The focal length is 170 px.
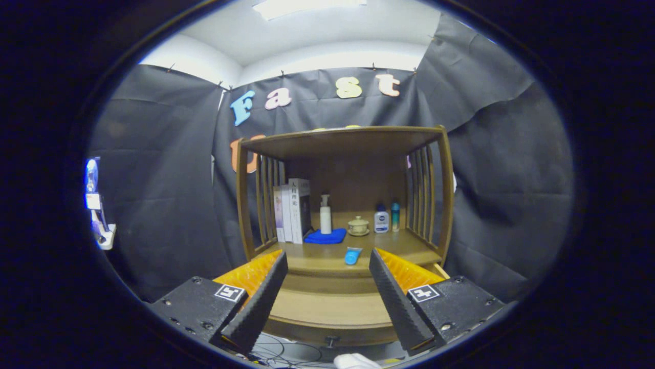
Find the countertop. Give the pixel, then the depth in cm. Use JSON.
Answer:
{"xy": [409, 244], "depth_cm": 48.0}

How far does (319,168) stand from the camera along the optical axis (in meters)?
0.705

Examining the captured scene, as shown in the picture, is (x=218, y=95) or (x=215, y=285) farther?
(x=218, y=95)

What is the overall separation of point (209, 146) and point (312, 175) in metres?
0.956

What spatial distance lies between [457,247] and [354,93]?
1.481m

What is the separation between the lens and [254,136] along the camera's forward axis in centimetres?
109.5

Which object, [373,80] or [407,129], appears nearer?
[407,129]

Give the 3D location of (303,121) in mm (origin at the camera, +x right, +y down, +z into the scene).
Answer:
(-209, -551, 1110)

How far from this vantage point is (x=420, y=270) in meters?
0.093

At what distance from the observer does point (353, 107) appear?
1.101 metres

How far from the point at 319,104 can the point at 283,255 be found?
1.257m

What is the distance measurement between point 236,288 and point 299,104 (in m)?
1.325

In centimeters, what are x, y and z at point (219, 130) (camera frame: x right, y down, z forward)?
(-93.7, -53.6, 104.8)

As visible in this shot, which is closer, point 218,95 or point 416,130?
point 416,130

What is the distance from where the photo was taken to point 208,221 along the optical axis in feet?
3.005

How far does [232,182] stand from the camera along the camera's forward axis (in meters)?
1.046

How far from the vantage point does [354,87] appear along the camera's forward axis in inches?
43.63

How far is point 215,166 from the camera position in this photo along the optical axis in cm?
104.6
